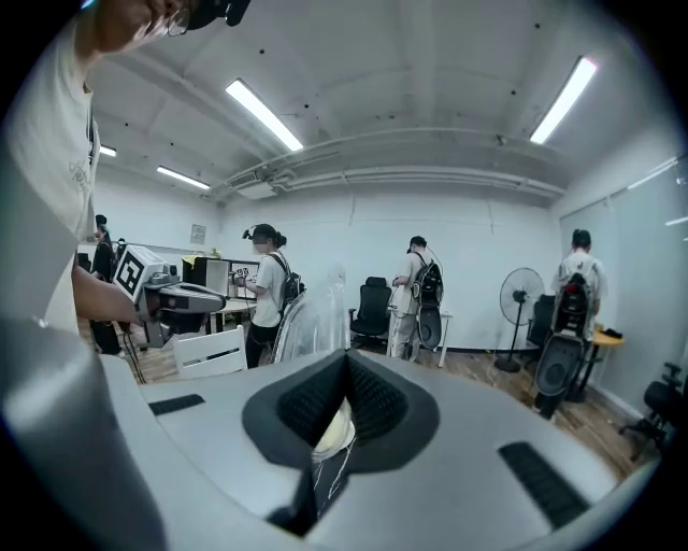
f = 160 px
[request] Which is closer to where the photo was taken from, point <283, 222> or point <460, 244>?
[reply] point <460, 244>
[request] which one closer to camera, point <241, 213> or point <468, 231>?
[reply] point <468, 231>
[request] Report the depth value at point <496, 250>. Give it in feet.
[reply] 6.7 ft
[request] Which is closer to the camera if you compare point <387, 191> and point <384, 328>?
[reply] point <384, 328>
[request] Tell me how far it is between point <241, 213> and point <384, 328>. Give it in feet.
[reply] 15.4 ft
